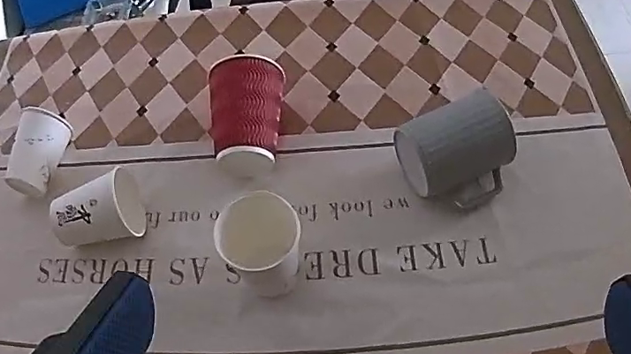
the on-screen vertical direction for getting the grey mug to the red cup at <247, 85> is up
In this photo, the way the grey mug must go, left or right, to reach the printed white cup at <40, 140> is left.
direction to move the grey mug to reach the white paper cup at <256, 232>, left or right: left
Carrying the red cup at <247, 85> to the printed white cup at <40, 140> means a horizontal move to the left in the frame.
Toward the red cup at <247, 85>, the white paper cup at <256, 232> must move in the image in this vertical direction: up.
